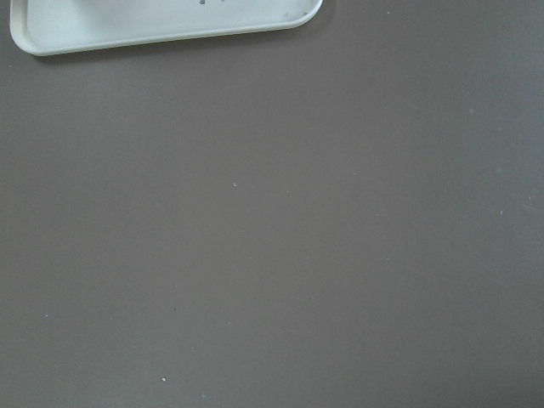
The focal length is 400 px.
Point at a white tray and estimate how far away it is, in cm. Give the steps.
Pixel: (48, 27)
Opposite edges: (10, 27), (291, 27)
Apparent span = 291 - 10 = 281 px
Actual span: about 27.7 cm
Depth = focal length * actual span / apparent span = 400 * 27.7 / 281 = 39.4 cm
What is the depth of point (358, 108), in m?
0.342
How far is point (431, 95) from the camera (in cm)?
33.5
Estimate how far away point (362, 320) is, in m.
0.326
